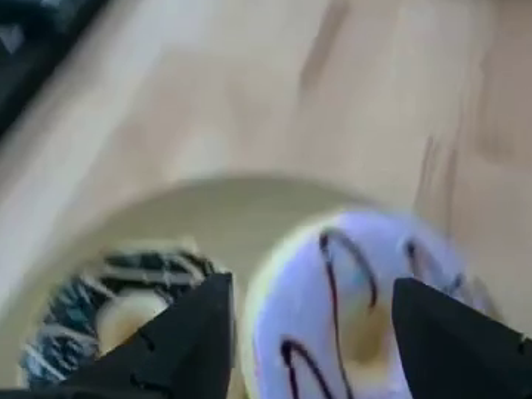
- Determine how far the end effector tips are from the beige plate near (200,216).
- approximately 3.6 in
